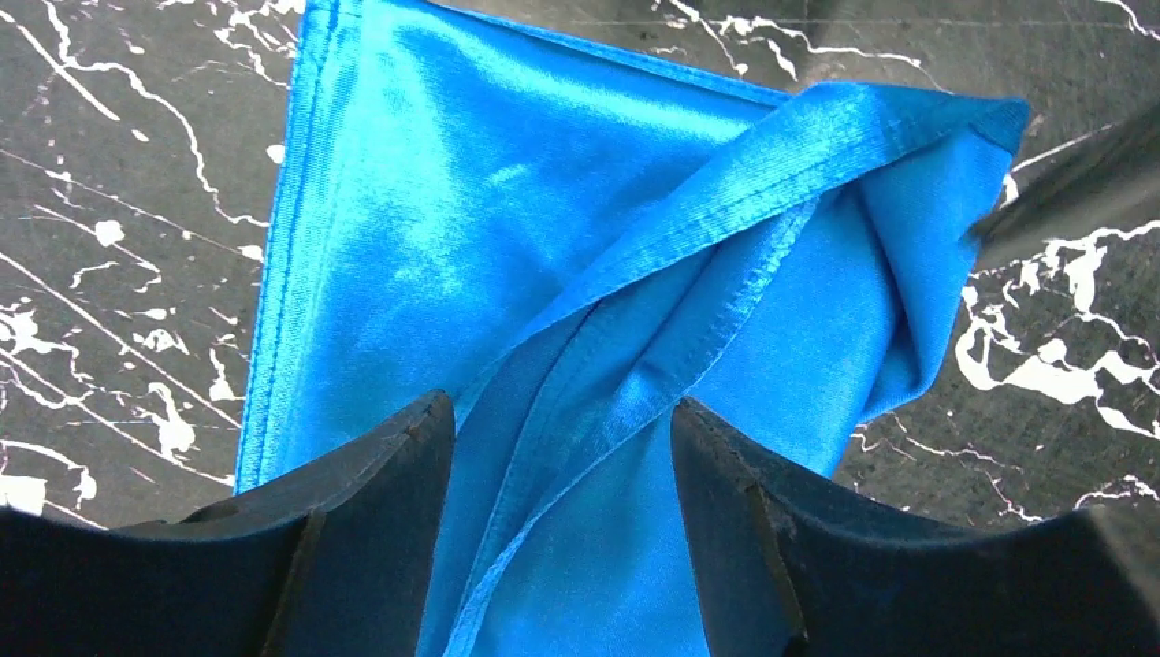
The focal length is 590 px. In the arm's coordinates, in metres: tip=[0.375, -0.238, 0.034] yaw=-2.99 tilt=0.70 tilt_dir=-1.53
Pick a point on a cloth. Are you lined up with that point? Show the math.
Cloth: at (594, 232)
Spot straight below the gripper: (556, 391)
Gap right in the image ≈ 0.010 m
Gap up in the image ≈ 0.043 m
Image right, in the arm's axes = (cos(yaw), sin(yaw)) = (cos(-2.99), sin(-2.99)) = (-0.989, -0.151)
Image up, in the arm's axes = (-sin(yaw), cos(yaw)) = (0.151, -0.989)
Move = gap right × image right + gap up × image up = 0.010 × (-0.989, -0.151) + 0.043 × (0.151, -0.989) = (-0.003, -0.044) m
New position = tip + move = (0.375, -0.238) + (-0.003, -0.044) = (0.372, -0.282) m
Distance to move = √((-0.003)² + (-0.044)²) = 0.044 m
Lined up (within 0.02 m)? 0.044 ≥ 0.02, so no
